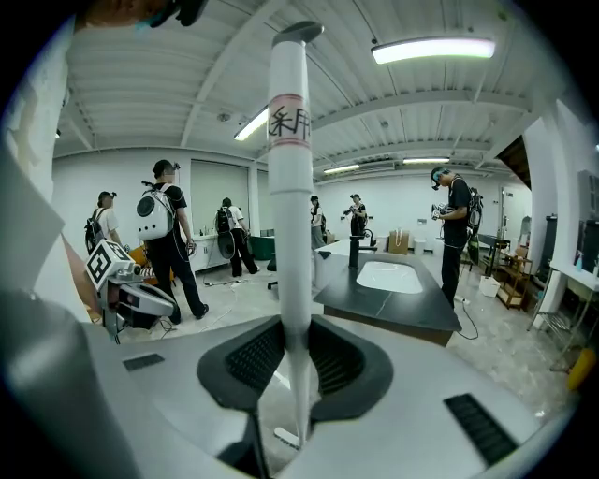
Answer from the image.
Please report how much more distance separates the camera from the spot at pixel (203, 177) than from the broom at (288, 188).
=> approximately 2.58m
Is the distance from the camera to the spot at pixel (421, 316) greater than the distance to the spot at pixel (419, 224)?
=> no
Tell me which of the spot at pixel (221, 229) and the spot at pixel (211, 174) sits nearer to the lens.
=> the spot at pixel (221, 229)
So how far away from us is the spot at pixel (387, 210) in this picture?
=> approximately 4.17m
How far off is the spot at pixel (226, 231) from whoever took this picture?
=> approximately 2.37m
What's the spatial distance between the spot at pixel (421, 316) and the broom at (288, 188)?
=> approximately 0.50m
